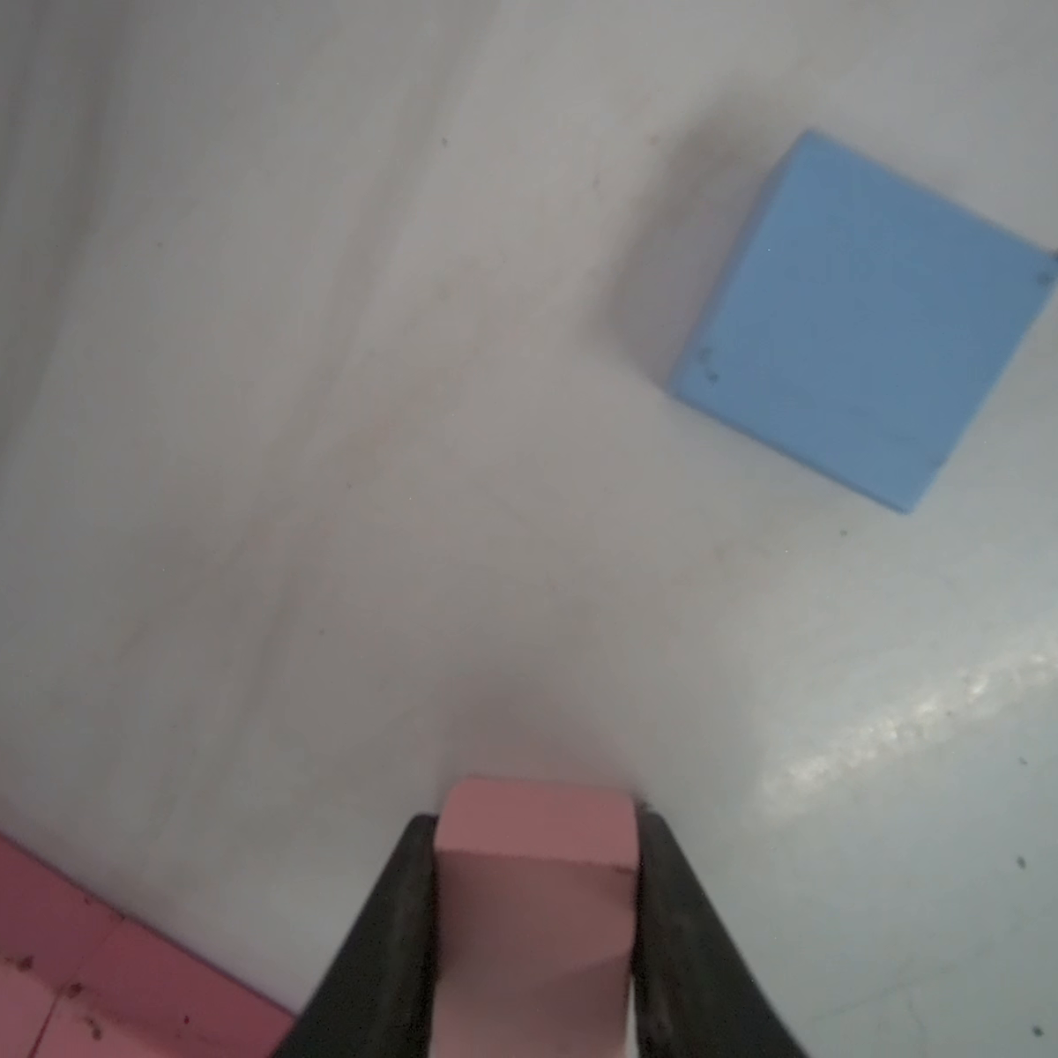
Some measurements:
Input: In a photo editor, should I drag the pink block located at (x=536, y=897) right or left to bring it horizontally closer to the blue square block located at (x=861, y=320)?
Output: Right.
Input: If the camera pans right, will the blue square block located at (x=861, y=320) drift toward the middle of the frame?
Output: Yes.
